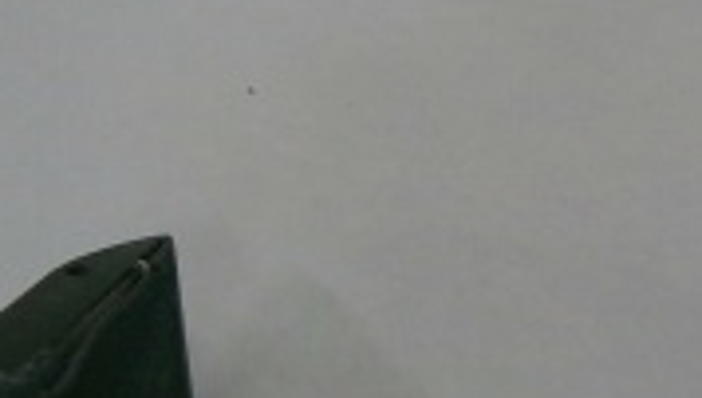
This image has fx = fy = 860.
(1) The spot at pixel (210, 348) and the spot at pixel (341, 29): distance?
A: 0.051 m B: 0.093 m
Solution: A
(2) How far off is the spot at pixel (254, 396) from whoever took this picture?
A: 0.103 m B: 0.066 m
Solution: A
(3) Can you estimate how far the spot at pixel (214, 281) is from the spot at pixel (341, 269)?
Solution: 0.016 m
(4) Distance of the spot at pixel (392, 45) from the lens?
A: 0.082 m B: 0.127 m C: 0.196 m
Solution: B
